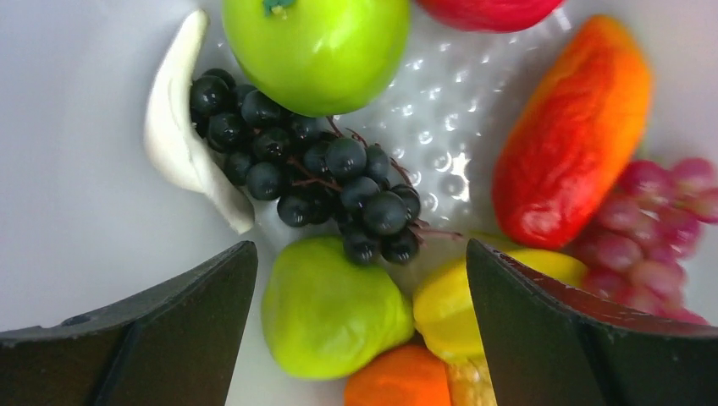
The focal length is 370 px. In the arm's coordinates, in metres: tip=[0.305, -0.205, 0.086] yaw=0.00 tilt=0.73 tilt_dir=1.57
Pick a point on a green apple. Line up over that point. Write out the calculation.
Green apple: at (317, 48)
Where the gripper would land: (360, 242)
Gap right in the picture ≈ -0.015 m
Gap up in the picture ≈ 0.077 m
Picture right, in the arm's axes = (cos(yaw), sin(yaw)) = (cos(0.00), sin(0.00)) = (1.000, 0.000)
Picture up, in the arm's axes = (-sin(yaw), cos(yaw)) = (0.000, 1.000)
Move = gap right · picture right + gap up · picture up = -0.015 · (1.000, 0.000) + 0.077 · (0.000, 1.000) = (-0.015, 0.077) m
New position = tip + move = (0.305, -0.205) + (-0.015, 0.077) = (0.290, -0.128) m
Distance to move = √((-0.015)² + 0.077²) = 0.078 m
Lined up before moving (within 0.02 m)? 0.078 ≥ 0.02, so no
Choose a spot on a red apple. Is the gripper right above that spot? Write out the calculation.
Red apple: at (499, 16)
Where the gripper would land: (360, 242)
Gap right in the picture ≈ 0.057 m
Gap up in the picture ≈ 0.094 m
Picture right, in the arm's axes = (cos(yaw), sin(yaw)) = (cos(0.00), sin(0.00)) = (1.000, 0.000)
Picture up, in the arm's axes = (-sin(yaw), cos(yaw)) = (0.000, 1.000)
Move = gap right · picture right + gap up · picture up = 0.057 · (1.000, 0.000) + 0.094 · (0.000, 1.000) = (0.057, 0.094) m
New position = tip + move = (0.305, -0.205) + (0.057, 0.094) = (0.362, -0.111) m
Distance to move = √(0.057² + 0.094²) = 0.110 m
Lined up (within 0.02 m)? 0.110 ≥ 0.02, so no
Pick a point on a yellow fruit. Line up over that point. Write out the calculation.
Yellow fruit: at (444, 316)
Where the gripper would land: (360, 242)
Gap right in the picture ≈ 0.042 m
Gap up in the picture ≈ -0.042 m
Picture right, in the arm's axes = (cos(yaw), sin(yaw)) = (cos(0.00), sin(0.00)) = (1.000, 0.000)
Picture up, in the arm's axes = (-sin(yaw), cos(yaw)) = (0.000, 1.000)
Move = gap right · picture right + gap up · picture up = 0.042 · (1.000, 0.000) + (-0.042) · (0.000, 1.000) = (0.042, -0.042) m
New position = tip + move = (0.305, -0.205) + (0.042, -0.042) = (0.347, -0.247) m
Distance to move = √(0.042² + (-0.042)²) = 0.059 m
Lined up before moving (within 0.02 m)? 0.059 ≥ 0.02, so no
